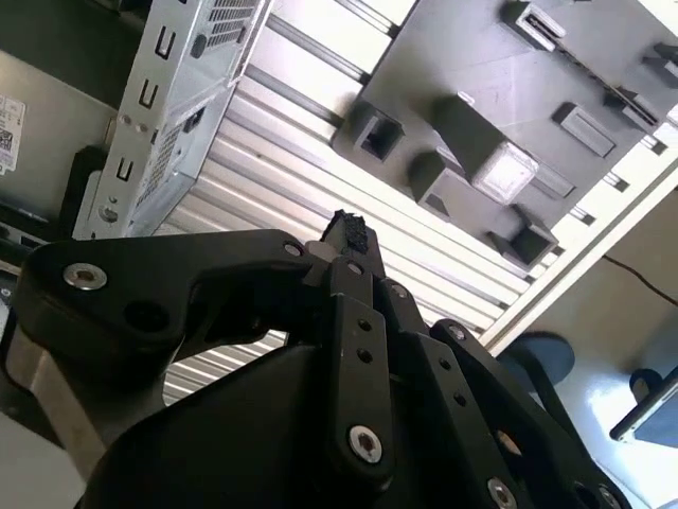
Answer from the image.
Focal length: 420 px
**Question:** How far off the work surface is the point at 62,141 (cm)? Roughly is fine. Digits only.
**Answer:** 15

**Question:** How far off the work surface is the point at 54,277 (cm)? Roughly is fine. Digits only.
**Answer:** 30

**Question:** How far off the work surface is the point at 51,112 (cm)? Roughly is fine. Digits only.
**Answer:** 15

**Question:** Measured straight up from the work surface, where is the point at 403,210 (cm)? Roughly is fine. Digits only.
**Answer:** 0

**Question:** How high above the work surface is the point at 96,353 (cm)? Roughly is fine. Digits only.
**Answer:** 30

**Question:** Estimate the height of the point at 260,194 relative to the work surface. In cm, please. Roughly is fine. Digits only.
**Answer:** 0

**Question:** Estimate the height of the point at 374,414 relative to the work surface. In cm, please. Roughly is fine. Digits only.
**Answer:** 31

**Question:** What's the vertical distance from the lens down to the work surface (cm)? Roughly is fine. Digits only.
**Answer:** 35

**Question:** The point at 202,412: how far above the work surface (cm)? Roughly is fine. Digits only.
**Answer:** 31

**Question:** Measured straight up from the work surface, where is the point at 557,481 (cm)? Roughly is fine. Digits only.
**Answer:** 31

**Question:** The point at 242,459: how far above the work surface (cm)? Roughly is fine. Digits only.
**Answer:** 32

